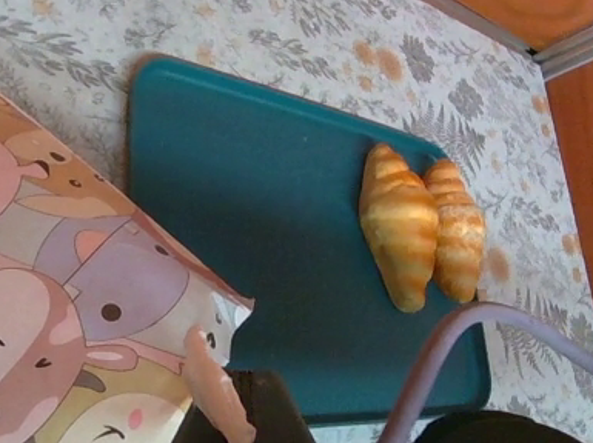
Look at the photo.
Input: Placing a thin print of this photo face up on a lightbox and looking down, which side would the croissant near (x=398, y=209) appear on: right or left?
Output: right
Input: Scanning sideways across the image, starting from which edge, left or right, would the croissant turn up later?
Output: left
